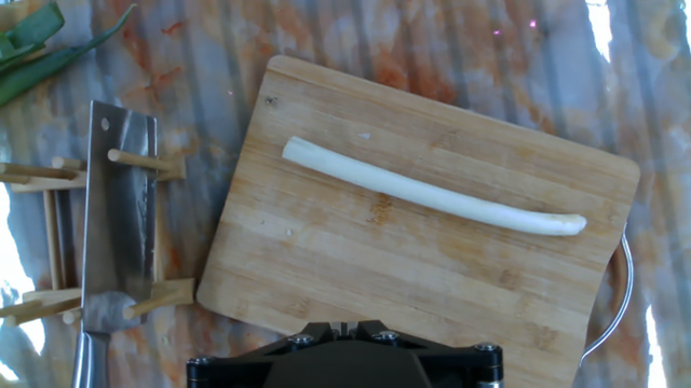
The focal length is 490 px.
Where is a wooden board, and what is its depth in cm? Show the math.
Location: (332, 252)
Endpoints: (234, 179), (598, 288)
Size in pixels = sqrt((598 - 234)**2 + (288 - 179)**2) = 380 px
True size ~ 33.2 cm
Depth = focal length * true size / size in pixels = 490 * 33.2 / 380 = 42.8 cm
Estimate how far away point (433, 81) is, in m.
0.445
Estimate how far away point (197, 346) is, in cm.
45.2
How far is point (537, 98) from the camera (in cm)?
44.2
